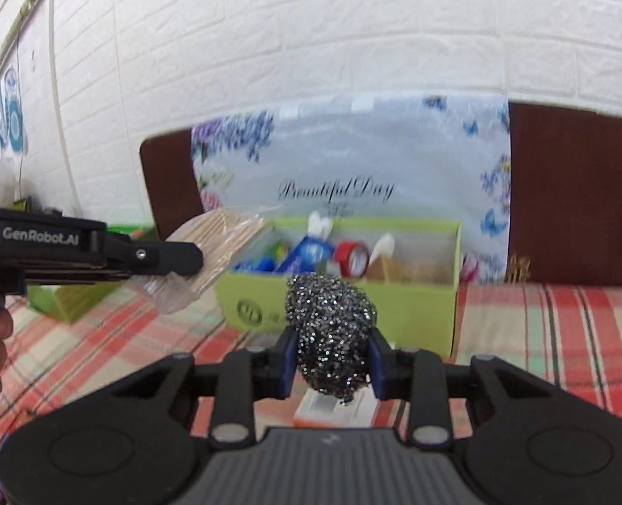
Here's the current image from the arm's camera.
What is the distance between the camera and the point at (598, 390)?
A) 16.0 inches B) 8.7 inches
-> B) 8.7 inches
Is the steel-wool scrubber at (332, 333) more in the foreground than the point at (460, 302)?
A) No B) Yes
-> B) Yes
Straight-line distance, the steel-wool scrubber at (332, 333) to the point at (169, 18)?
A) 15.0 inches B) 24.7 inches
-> B) 24.7 inches
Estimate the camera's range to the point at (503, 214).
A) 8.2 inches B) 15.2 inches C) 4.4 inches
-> B) 15.2 inches
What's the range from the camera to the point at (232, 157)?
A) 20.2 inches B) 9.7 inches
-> A) 20.2 inches
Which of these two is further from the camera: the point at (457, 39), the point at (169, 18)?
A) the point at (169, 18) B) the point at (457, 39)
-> A) the point at (169, 18)
